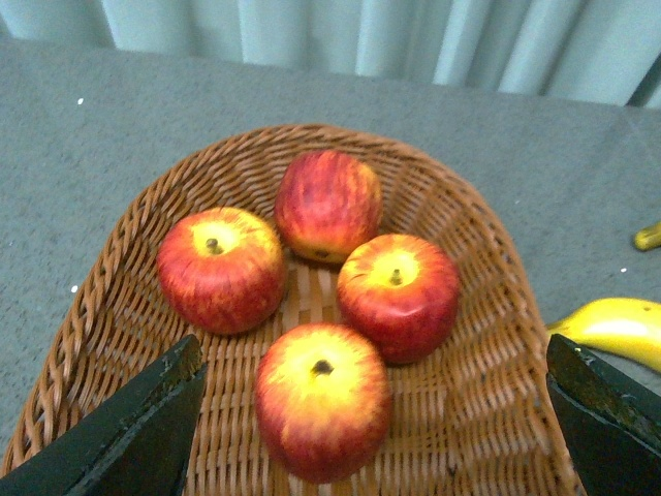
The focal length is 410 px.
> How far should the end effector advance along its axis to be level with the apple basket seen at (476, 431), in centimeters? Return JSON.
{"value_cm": 6.3}
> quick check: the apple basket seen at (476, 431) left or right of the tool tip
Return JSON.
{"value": "right"}
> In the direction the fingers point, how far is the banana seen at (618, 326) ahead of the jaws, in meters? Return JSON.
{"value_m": 0.127}
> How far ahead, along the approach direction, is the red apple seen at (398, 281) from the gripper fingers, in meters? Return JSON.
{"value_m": 0.103}
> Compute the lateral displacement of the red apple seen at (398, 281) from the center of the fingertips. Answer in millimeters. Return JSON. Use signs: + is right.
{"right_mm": 27}
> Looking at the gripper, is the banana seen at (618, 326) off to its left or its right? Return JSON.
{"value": "right"}
